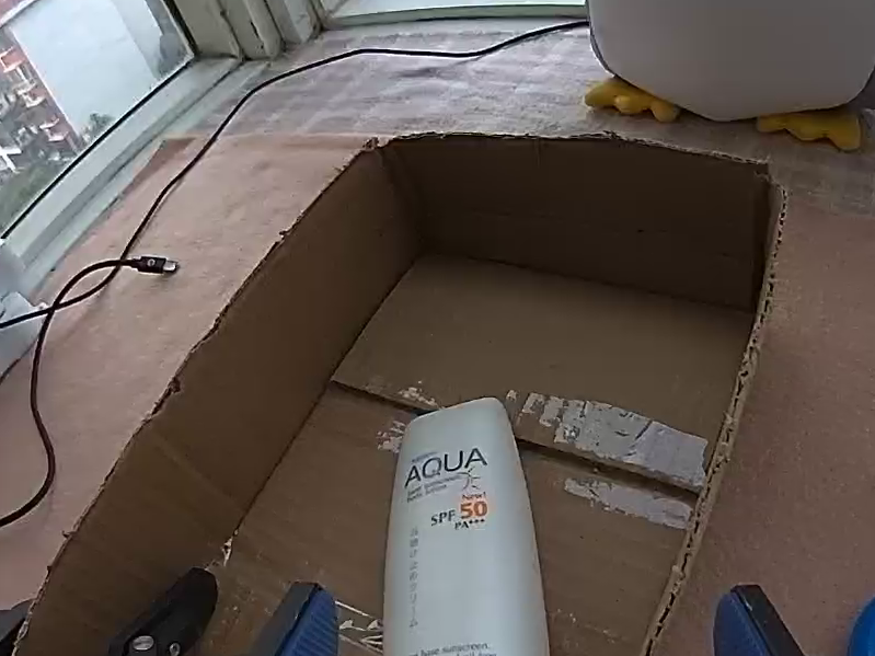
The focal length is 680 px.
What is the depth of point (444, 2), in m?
0.465
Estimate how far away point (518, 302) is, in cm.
26.8
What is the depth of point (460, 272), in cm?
28.5
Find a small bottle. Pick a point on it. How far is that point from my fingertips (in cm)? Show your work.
Where the fingertips would meet: pixel (529, 605), depth ≈ 12.9 cm
Small bottle: pixel (468, 648), depth ≈ 16.2 cm
Ahead = object depth − fingertip depth = 16.2 − 12.9 = 3.3 cm
Right of the fingertips ≈ -1.5 cm
Down from the fingertips ≈ 2.1 cm
Distance = √(ahead² + right² + down²) = √(3.3² + (-1.5)² + 2.1²) = 4.2 cm
